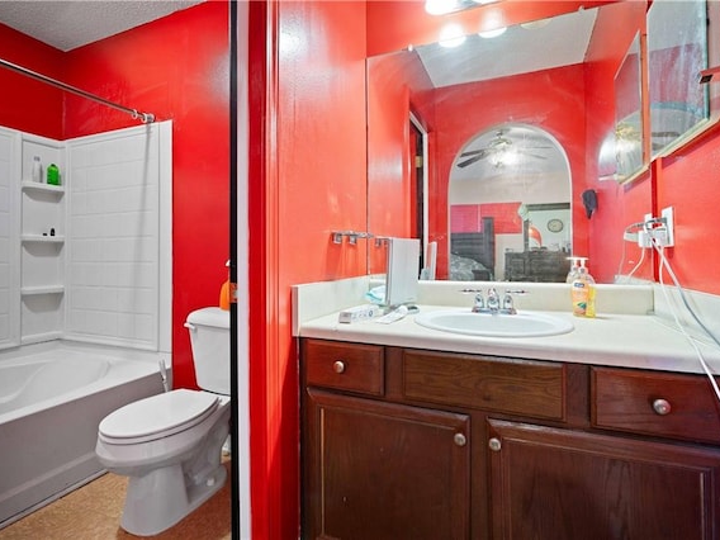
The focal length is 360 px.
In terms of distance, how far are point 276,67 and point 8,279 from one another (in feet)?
7.20

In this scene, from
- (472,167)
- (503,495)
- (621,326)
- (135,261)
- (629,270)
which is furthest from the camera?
(135,261)

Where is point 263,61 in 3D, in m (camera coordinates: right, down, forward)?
(-0.30, -0.66, 1.13)

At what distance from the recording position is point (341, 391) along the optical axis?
1166 millimetres

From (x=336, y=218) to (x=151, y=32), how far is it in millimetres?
1763

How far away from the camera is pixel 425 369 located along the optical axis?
3.42 feet

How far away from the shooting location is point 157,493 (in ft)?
4.91

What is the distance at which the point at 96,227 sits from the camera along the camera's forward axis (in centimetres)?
232

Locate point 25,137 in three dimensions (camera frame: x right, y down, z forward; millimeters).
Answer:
(-2018, -804, 2220)

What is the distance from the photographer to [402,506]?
41.9 inches

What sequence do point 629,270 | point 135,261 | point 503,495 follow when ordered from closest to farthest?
point 503,495
point 629,270
point 135,261

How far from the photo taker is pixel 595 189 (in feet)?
4.74

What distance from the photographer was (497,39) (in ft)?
5.12

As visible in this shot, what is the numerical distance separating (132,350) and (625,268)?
2589 mm

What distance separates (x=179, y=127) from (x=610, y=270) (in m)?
2.29

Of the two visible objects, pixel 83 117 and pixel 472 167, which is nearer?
pixel 472 167

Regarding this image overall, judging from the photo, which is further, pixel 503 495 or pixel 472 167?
pixel 472 167

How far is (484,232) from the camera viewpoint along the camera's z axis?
1607mm

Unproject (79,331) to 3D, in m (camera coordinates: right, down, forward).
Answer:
(-1.80, 0.40, 2.35)

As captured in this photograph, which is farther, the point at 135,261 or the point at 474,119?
the point at 135,261

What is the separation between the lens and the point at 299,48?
1277 mm

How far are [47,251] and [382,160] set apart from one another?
224cm

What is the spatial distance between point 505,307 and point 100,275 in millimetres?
2393
